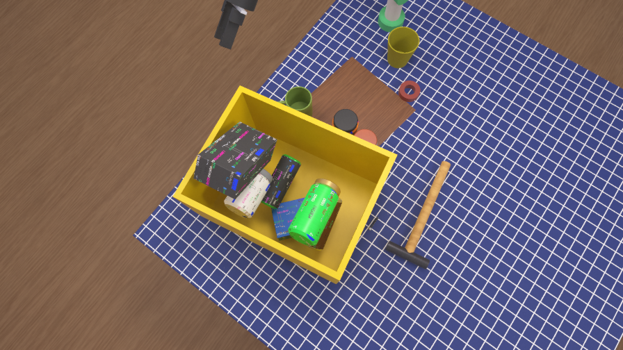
Depth-wise, the can at 281,180 or pixel 400,66: which comes first? Tell me briefly. The can at 281,180 is the nearer one.
Estimate the depth separation of the mug at 299,100 relative to the jar at 314,212. I need it in centimeters. Tell me briefly. Something like 30.0 cm.
Is pixel 375,171 farther from the camera than pixel 329,82, or is it the other way around? Tell me briefly. My answer is pixel 329,82.
What is the depth value of pixel 202,122 in centimeters? Tell me briefly. Approximately 192.8 cm.
Quick one: depth of pixel 217,3 in centimeters? Tell me briefly. 212.8 cm or so.
Is pixel 32,80 or pixel 285,215 the nearer one? Tell me briefly. Pixel 285,215 is closer.
